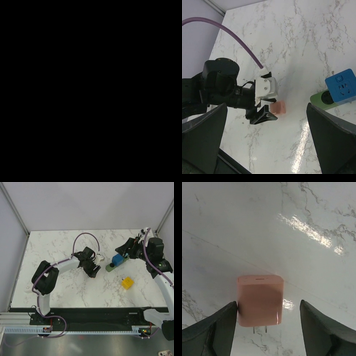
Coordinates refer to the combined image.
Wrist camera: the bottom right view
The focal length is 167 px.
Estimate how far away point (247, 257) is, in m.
0.158
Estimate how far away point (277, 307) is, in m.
0.151
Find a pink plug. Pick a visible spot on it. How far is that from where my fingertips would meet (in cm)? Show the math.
Where the fingertips would meet: at (268, 305), depth ≈ 14.9 cm
Pink plug: at (260, 300), depth ≈ 14.6 cm
Forward = object depth - fingertip depth = 14.6 - 14.9 = -0.3 cm
Right of the fingertips ≈ -0.7 cm
Down from the fingertips ≈ -0.4 cm
Straight-line distance = √(forward² + right² + down²) = √((-0.3)² + (-0.7)² + (-0.4)²) = 0.9 cm
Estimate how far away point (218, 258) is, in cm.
15.4
